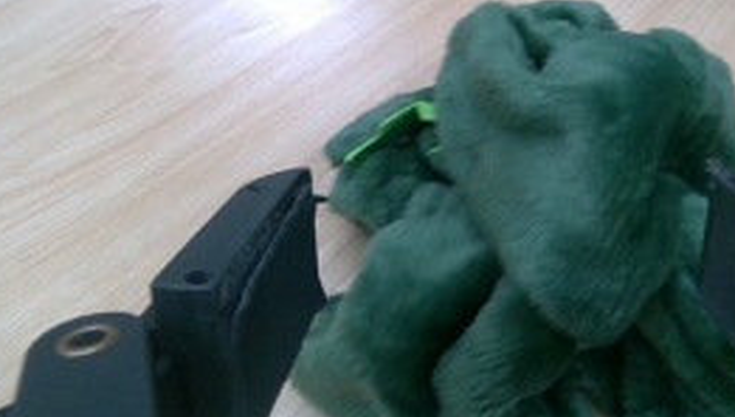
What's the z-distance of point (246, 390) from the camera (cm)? 7.8 cm
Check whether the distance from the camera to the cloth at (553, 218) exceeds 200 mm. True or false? false
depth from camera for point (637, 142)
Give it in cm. 12.3 cm
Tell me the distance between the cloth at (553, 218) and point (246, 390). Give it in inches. 2.8 in
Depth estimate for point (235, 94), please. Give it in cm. 28.6 cm
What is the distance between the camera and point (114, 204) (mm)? 260 mm
